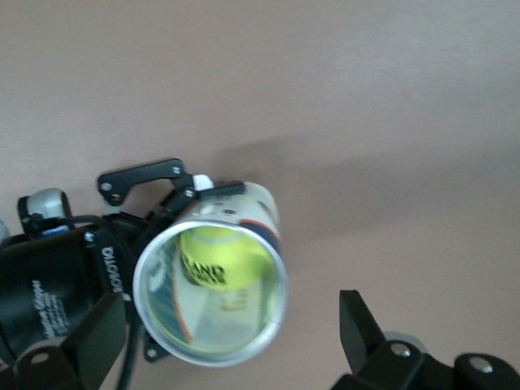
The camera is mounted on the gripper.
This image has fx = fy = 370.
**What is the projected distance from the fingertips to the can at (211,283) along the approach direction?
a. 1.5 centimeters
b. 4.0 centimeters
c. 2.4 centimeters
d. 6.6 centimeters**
d.

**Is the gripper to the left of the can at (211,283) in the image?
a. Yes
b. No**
b.

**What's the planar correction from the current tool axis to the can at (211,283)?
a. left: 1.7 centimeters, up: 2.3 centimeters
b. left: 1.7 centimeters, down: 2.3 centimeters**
b.

